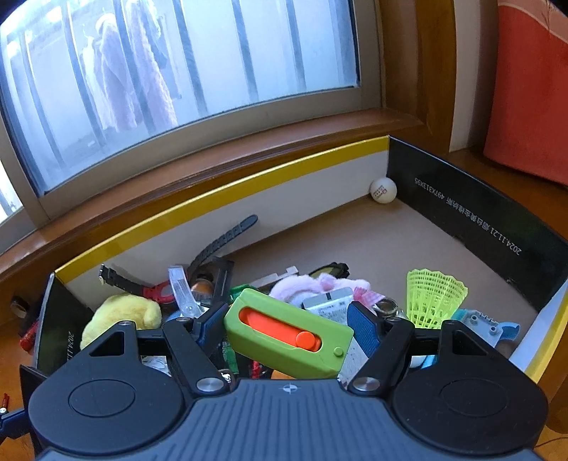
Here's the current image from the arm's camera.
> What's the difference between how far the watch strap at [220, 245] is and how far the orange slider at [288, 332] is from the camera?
15.6 cm
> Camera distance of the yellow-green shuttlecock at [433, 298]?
20.3 cm
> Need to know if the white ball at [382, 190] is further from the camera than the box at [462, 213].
yep
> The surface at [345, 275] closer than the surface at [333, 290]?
nope
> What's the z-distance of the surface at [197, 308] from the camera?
25.4 cm
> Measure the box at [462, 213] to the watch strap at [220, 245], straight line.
29.1 cm
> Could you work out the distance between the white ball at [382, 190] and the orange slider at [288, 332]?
30.1 cm
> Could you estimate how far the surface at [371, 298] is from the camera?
20.2 cm
